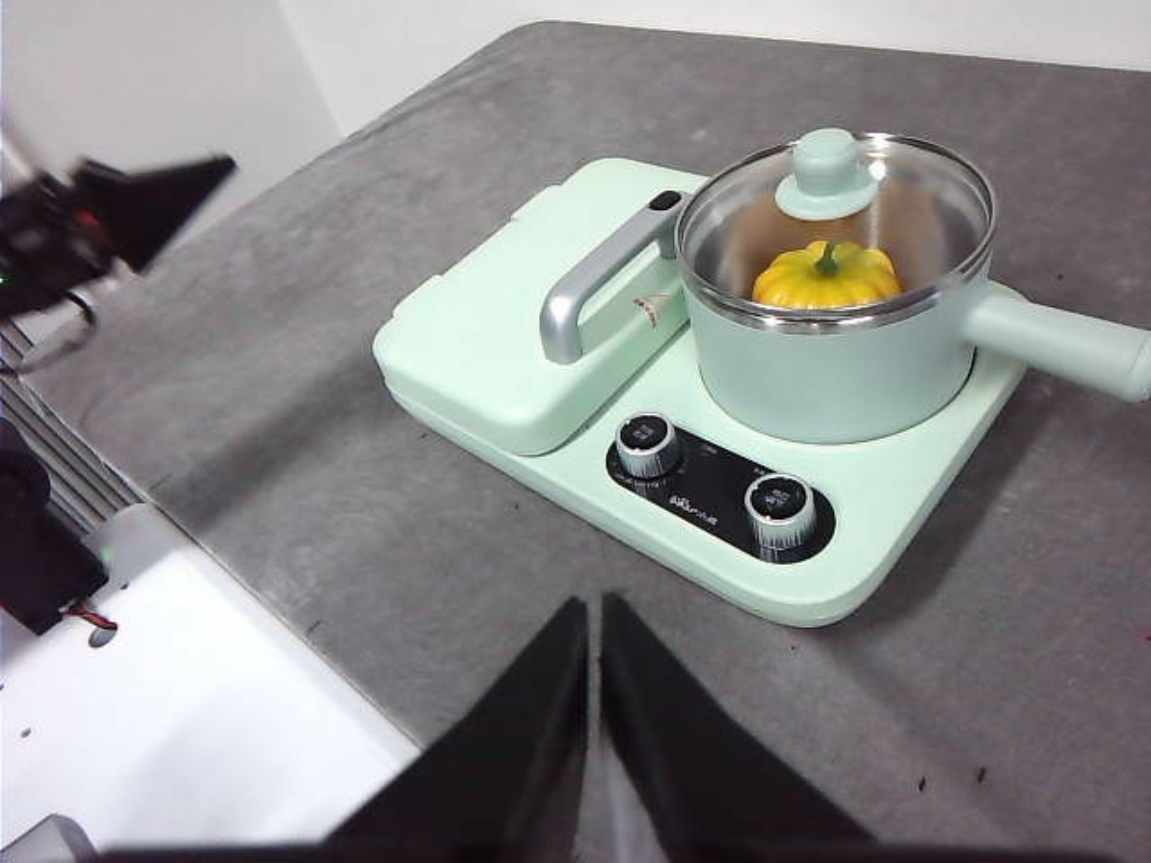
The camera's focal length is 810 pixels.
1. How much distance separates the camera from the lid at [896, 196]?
44.2 centimeters
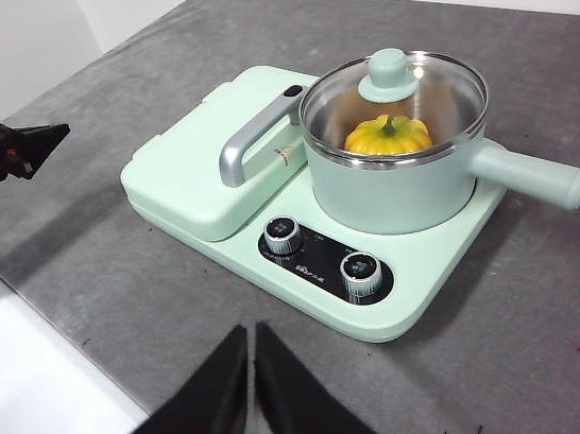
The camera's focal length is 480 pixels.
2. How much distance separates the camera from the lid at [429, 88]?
44.3 centimeters
